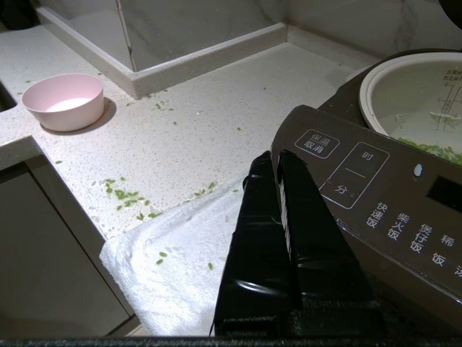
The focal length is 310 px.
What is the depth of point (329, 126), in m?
0.19
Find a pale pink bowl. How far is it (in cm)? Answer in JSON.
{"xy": [62, 100], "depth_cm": 53.2}
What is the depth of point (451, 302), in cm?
12.0
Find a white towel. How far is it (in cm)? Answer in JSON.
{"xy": [169, 289], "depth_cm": 30.6}
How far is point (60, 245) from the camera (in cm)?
64.8
